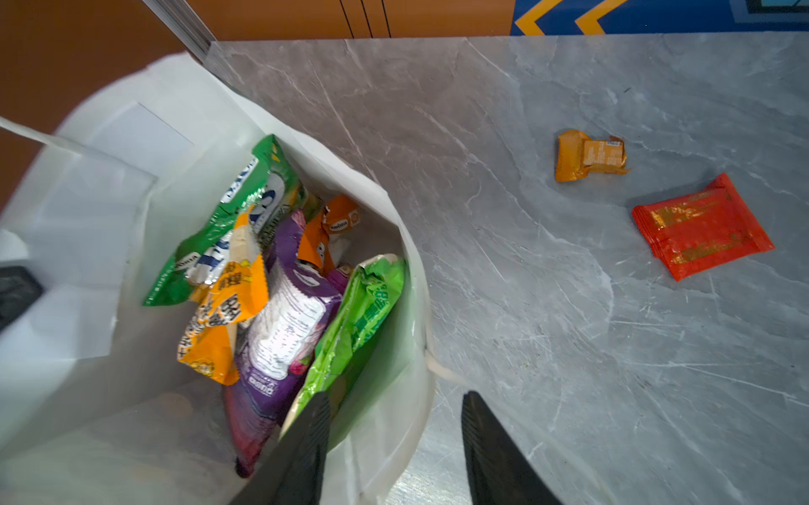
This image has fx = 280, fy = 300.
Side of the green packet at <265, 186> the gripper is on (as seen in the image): right
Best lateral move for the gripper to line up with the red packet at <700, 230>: right.
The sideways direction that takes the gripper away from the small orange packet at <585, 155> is left.
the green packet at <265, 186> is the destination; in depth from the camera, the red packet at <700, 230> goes closer
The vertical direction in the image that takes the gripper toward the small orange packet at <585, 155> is up.
